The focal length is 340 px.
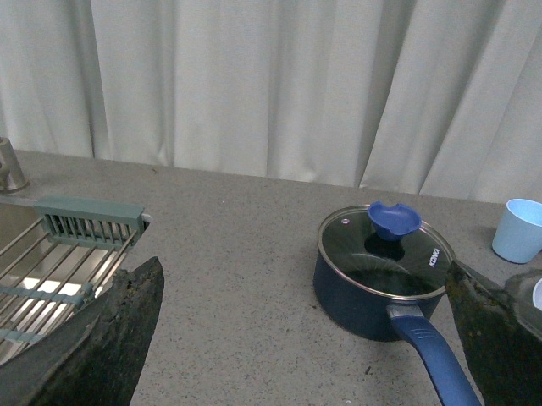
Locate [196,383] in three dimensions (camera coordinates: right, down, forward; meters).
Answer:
(-0.077, 0.182, 0.348)

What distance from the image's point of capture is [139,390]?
0.338 meters

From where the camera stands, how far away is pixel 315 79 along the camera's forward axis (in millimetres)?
606

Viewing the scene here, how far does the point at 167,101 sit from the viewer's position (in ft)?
2.209

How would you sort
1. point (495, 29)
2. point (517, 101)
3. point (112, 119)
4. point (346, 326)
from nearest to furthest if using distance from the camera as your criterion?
point (346, 326) < point (495, 29) < point (517, 101) < point (112, 119)

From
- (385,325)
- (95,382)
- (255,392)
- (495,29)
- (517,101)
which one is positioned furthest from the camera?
(517,101)

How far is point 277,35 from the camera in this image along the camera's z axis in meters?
0.575

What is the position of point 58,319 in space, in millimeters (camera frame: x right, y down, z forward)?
(-292, 152, 459)

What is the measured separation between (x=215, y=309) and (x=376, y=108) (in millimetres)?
453

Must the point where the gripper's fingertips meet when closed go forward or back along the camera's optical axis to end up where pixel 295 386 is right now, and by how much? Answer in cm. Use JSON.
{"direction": "forward", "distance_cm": 24.9}

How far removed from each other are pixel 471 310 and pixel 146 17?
2.194 feet

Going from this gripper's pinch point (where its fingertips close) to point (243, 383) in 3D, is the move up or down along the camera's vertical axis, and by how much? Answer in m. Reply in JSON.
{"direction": "down", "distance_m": 0.165}

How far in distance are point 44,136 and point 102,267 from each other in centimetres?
37.6

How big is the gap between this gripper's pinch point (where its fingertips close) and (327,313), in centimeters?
35.6

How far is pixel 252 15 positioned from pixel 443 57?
324mm

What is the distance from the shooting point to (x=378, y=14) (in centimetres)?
52.7

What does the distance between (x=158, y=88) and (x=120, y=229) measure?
284mm

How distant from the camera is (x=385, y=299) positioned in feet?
1.155

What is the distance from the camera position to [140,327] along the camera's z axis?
0.274 feet

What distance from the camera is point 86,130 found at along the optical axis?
0.730 metres

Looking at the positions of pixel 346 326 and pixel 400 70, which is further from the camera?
pixel 400 70

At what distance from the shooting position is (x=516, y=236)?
1.715ft

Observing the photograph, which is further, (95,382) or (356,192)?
(356,192)

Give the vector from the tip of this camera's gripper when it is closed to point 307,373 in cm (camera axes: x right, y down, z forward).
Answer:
(3.0, 16.0, 26.2)

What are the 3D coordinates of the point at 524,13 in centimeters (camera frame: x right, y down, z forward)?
(37.8, -29.0, 50.1)

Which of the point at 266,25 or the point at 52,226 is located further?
the point at 52,226

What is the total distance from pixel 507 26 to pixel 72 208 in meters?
0.767
